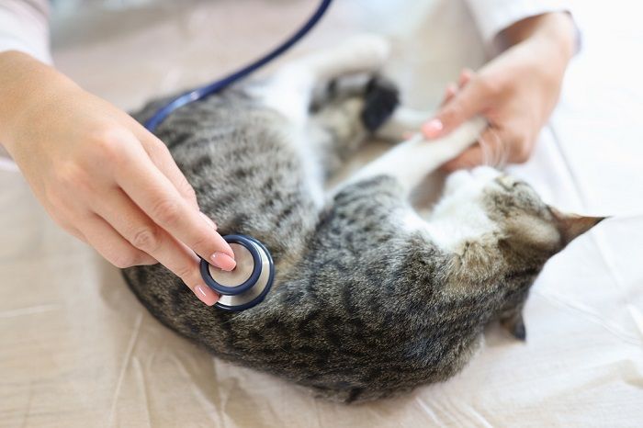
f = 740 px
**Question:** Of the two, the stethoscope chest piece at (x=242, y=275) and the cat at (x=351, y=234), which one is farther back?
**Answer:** cat

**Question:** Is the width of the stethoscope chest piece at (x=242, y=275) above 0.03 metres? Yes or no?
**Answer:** yes

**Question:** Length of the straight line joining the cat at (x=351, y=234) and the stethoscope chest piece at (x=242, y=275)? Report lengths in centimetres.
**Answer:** 9.5

